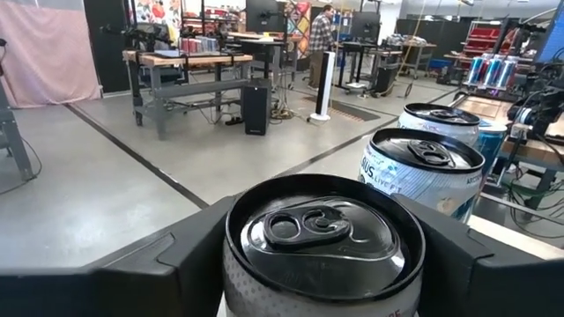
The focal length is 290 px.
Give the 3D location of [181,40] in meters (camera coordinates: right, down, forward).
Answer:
(-1.138, -1.334, 3.163)

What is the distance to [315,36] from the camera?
5.11 metres

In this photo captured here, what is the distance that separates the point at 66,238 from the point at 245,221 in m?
2.14

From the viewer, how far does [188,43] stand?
3.15 metres

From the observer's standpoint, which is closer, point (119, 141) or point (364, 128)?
point (119, 141)

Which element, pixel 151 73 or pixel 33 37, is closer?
pixel 151 73

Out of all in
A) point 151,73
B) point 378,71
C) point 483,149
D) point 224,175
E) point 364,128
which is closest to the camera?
point 483,149

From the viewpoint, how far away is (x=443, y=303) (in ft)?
0.25

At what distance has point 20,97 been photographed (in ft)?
12.05

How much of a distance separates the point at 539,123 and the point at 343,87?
4.65 metres

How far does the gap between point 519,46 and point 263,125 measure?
250.3 centimetres

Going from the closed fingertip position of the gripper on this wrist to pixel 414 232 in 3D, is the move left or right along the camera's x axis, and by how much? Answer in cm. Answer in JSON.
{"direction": "right", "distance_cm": 2.9}

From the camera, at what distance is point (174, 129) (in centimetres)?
348.2

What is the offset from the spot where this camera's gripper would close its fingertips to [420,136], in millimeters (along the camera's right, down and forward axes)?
(65, -33, 47)

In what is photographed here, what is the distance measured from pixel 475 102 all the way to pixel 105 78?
15.844 feet

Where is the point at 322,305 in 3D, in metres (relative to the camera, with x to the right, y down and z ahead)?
(0.009, 0.033, 0.065)

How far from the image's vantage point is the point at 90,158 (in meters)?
2.65

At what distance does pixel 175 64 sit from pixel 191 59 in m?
0.19

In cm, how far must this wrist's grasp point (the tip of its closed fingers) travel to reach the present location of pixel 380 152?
5.2

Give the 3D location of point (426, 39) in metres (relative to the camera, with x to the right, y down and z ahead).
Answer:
(3.058, -2.614, 6.091)

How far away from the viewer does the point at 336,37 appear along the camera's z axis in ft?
16.90

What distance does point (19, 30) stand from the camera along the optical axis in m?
3.48

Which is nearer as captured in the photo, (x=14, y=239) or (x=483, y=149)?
(x=483, y=149)

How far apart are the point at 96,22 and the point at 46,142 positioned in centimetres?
211.9

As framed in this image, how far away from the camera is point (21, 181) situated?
7.254 feet

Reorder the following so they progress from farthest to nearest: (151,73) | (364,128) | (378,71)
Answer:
(378,71), (364,128), (151,73)

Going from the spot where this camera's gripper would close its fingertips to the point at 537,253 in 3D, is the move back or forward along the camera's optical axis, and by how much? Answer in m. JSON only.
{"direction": "forward", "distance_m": 0.197}
